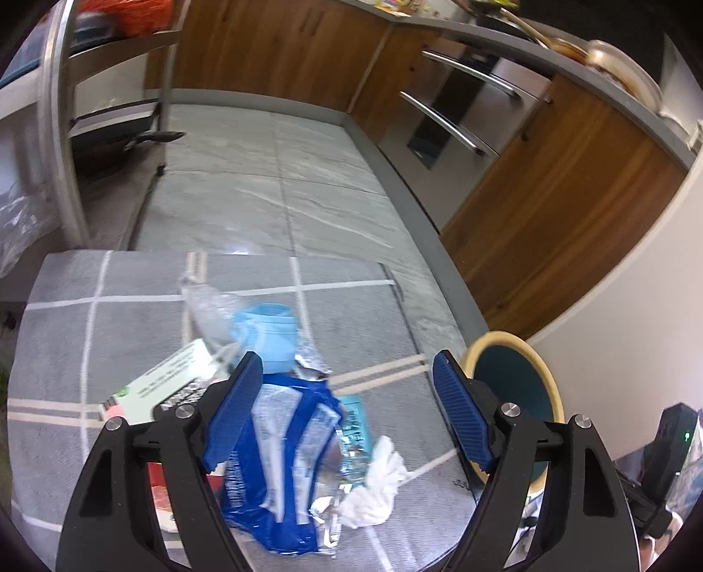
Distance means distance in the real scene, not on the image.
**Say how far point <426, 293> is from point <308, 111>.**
Approximately 123.9 centimeters.

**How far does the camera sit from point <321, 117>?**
Approximately 137.3 centimeters.

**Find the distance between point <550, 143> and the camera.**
Approximately 45.1 centimeters.

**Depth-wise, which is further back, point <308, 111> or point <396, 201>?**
Point <308, 111>.

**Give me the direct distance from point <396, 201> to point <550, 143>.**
Approximately 64.6 centimeters.

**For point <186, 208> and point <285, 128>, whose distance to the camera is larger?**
Point <285, 128>.

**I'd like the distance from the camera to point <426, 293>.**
Approximately 78.9 centimeters.

